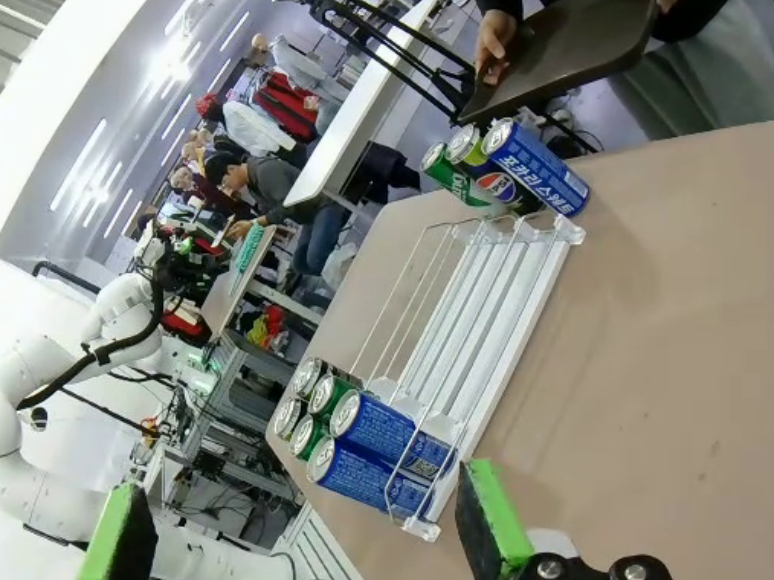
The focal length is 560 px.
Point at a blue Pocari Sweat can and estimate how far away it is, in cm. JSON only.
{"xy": [342, 470], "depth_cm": 53.6}
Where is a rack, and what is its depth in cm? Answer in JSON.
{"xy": [477, 278], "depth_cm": 71.7}
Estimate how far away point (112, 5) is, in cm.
361.2
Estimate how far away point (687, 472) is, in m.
0.337
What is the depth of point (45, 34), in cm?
348.7
